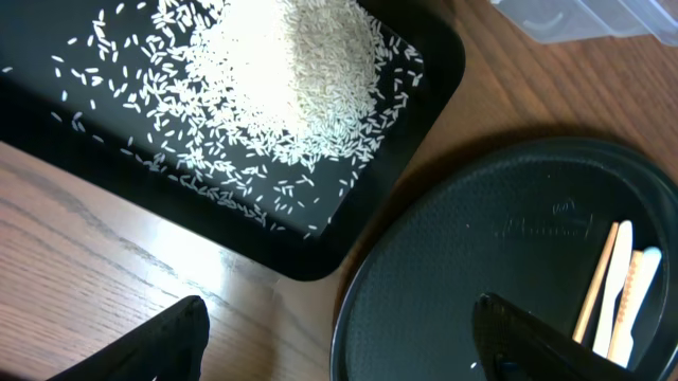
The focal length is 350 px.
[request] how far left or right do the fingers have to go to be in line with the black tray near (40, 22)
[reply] 18 centimetres to the left to line up with the black tray near (40, 22).
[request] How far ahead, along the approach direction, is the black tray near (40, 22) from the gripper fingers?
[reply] 15 centimetres in the pointing direction.
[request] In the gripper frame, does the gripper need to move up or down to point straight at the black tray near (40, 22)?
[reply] In gripper coordinates, pointing straight at the black tray near (40, 22) requires the gripper to move up.
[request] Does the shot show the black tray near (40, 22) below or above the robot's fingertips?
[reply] The black tray near (40, 22) appears above the robot's fingertips in the shot.
